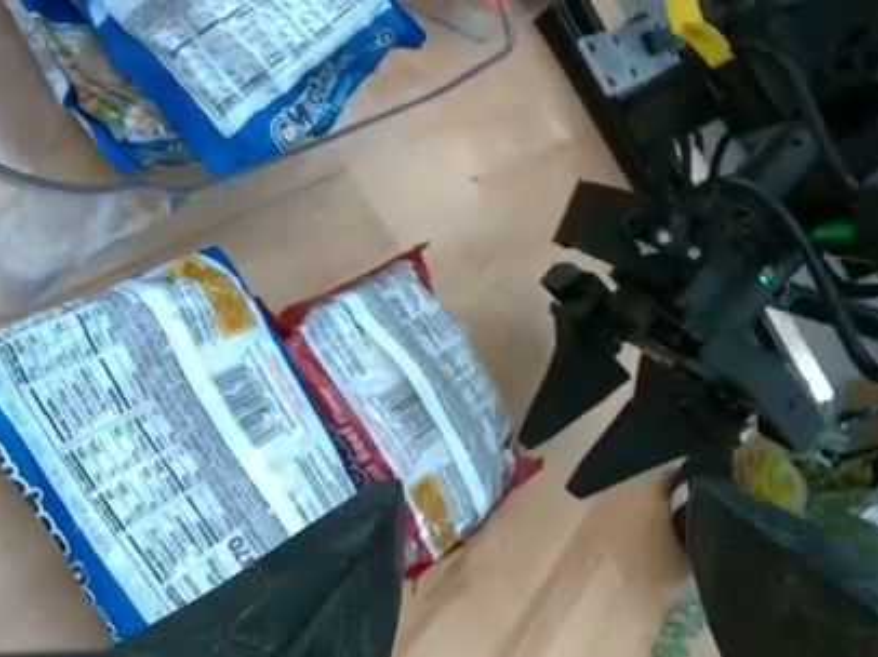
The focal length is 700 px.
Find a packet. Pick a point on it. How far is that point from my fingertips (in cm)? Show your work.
Where the fingertips would meet: pixel (548, 518), depth ≈ 11.0 cm
Packet: pixel (135, 398), depth ≈ 22.3 cm
Forward = object depth - fingertip depth = 22.3 - 11.0 = 11.3 cm
Right of the fingertips ≈ -12.1 cm
Down from the fingertips ≈ -1.8 cm
Distance = √(forward² + right² + down²) = √(11.3² + (-12.1)² + (-1.8)²) = 16.7 cm
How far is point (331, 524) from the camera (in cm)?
8.9
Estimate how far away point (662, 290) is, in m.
0.313
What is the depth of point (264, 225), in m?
0.316
